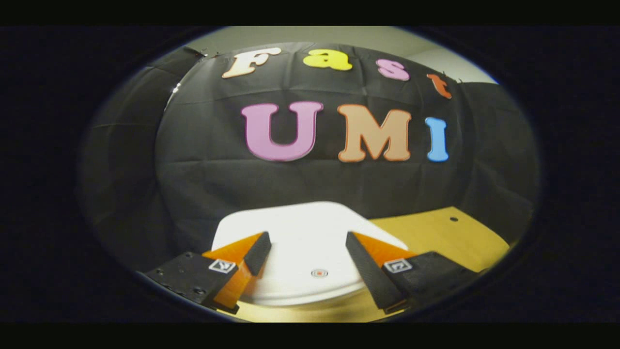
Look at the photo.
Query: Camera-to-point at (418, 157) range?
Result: 58.4 centimetres
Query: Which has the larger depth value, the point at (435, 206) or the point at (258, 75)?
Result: The point at (435, 206)
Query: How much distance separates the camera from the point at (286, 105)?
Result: 55.2 centimetres
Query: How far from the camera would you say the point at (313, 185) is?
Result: 63.4 centimetres
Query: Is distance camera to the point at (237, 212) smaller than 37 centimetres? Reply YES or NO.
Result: NO
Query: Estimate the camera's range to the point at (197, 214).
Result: 59.3 centimetres
